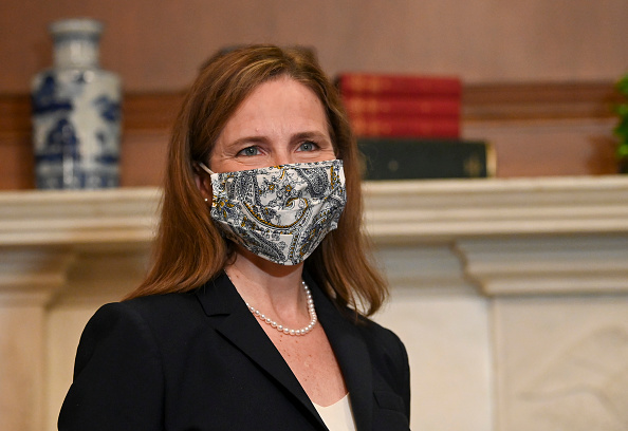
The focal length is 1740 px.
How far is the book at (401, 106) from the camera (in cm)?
485.9
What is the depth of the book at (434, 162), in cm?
473.8
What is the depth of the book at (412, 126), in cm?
485.2
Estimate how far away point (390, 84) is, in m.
4.867
